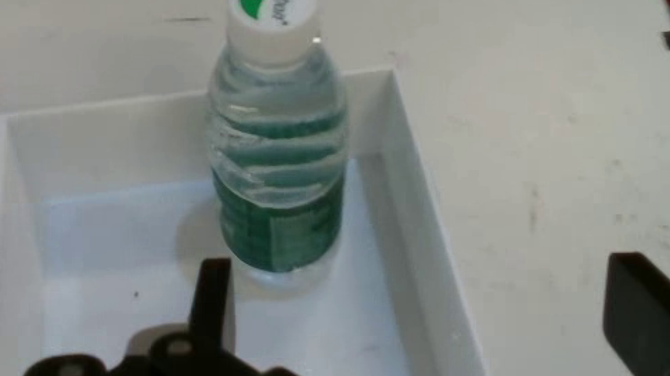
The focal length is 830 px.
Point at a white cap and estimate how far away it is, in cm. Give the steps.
Location: (272, 4)
Edges: (229, 16), (316, 16)
Apparent size = 316 − 229 = 87 px
Real size ≈ 2.9 cm
Depth = focal length × real size / apparent size = 830 × 2.9 / 87 = 27.7 cm
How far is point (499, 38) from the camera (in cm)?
52.0
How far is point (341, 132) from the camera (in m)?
0.34
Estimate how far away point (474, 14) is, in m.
0.53
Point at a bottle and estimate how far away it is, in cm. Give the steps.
Location: (278, 109)
Edges: (206, 127), (346, 127)
Apparent size = 346 − 206 = 140 px
Real size ≈ 5.6 cm
Depth = focal length × real size / apparent size = 830 × 5.6 / 140 = 33.2 cm
